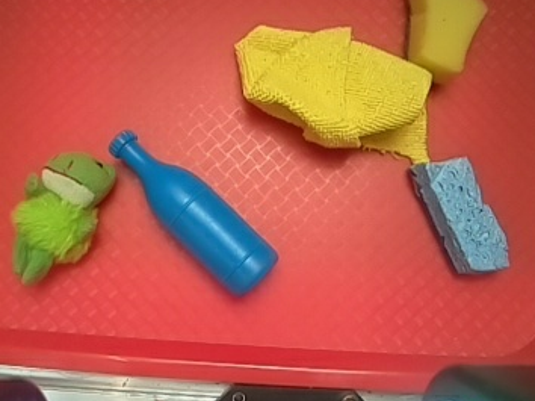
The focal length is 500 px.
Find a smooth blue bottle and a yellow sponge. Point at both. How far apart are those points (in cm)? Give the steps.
Smooth blue bottle: pixel (194, 215), depth ≈ 27.0 cm
Yellow sponge: pixel (445, 21), depth ≈ 28.0 cm
Gap across the image ≈ 18.2 cm
Depth gap = 28.0 - 27.0 = 1.0 cm
Distance = √(gap across the image² + depth gap²) = √(18.2² + 1.0²) = 18.2 cm
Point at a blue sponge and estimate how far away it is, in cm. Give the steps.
Position in the image: (458, 215)
Opposite edges: (436, 162), (490, 272)
Size in the image = √((490 - 436)² + (272 - 162)²) = 123 px
Actual size ≈ 6.7 cm
Distance = focal length · actual size / size in the image = 500 · 6.7 / 123 = 27.2 cm
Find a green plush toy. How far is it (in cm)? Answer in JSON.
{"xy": [61, 215], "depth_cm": 27.4}
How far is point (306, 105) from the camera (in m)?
0.26
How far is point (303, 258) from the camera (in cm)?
29.2
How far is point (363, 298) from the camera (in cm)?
29.0
